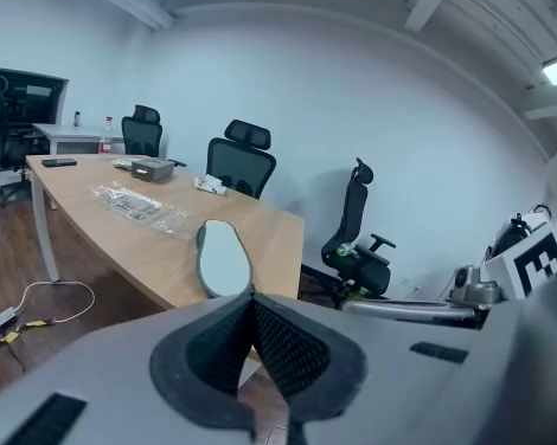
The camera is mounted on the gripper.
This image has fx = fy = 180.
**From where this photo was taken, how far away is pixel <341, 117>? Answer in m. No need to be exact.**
1.46 m

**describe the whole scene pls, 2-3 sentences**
A dark two-part gripper is at the bottom of the frame, in front of a light wood table holding a clear plastic bag, a small grey box, a dark flat item and a white sole-shaped object with a dark edge. Black high-backed office chairs stand behind and beside the table, and a bottle with a red cap is near the far end. On the right there's some grey equipment and a white panel with a black and white marker pattern.

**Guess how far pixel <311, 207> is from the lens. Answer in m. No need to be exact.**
1.74 m

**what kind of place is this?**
An office or workroom

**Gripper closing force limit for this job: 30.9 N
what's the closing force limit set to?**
The closing force limit is 30.9 N.

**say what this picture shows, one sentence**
A wide-angle view from a gripper facing a wooden-topped table with a few items on it, with black office chairs behind it against a white wall.

